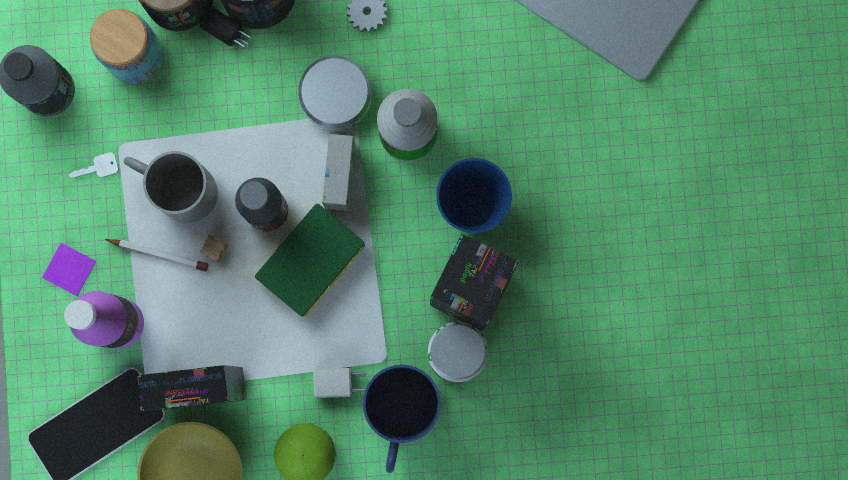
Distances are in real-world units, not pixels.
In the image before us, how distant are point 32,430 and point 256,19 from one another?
0.543 meters

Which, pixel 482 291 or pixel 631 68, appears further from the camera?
pixel 631 68

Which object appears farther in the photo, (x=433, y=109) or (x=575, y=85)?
(x=575, y=85)

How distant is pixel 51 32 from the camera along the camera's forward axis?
6.610 feet

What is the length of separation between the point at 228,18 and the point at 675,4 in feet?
1.734

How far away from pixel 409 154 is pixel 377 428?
12.35 inches

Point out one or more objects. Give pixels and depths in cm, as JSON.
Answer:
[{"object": "bottle", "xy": [407, 125], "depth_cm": 184.4}, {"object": "mug", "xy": [177, 185], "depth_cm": 199.2}]

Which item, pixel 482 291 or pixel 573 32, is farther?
pixel 573 32

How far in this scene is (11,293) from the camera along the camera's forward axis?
1.988 metres

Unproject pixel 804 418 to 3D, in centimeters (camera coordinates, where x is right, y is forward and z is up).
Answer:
(44.4, 197.6, -20.8)

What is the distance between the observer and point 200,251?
196.6 centimetres

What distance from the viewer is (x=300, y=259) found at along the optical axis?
76.97 inches

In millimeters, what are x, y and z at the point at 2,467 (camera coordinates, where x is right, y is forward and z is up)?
(-667, 2678, -360)

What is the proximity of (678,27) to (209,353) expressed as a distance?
67.3cm

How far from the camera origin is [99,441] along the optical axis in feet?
6.446

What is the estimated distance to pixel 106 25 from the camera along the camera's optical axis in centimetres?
190.4

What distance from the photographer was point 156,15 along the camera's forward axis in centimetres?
193.3

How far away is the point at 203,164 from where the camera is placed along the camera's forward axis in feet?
6.556
